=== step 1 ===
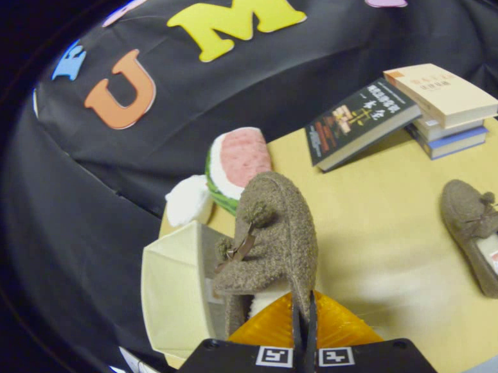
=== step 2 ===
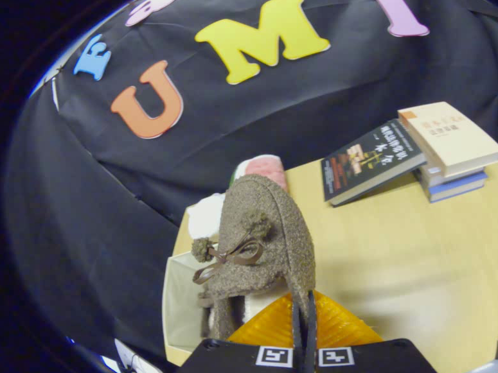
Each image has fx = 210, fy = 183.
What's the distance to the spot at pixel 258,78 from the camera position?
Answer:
604 millimetres.
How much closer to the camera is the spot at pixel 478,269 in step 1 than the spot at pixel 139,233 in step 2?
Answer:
866 millimetres.
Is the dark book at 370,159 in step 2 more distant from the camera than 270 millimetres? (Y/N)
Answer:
Y.
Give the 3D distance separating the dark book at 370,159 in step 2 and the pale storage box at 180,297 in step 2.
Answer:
593 millimetres.
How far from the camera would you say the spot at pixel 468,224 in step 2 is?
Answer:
233 millimetres.
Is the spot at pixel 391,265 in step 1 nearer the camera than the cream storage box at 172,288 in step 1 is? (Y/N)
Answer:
Y.
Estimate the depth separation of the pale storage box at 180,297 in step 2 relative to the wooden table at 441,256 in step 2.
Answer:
164 millimetres.
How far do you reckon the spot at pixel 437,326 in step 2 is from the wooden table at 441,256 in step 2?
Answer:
166 millimetres.
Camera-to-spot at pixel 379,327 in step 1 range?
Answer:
191 millimetres.
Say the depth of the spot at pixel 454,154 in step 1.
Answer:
262 millimetres.
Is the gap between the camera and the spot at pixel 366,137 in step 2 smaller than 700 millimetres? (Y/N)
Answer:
Y.
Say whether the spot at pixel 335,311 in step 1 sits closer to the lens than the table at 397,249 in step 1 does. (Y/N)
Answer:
Y.
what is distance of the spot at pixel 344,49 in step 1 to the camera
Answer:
466 millimetres.
